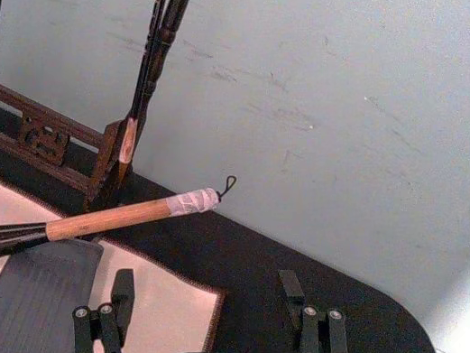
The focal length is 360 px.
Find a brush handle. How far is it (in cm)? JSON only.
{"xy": [198, 201], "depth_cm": 23.0}
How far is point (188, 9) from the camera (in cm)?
40.6
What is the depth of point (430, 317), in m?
0.46
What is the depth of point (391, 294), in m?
0.46
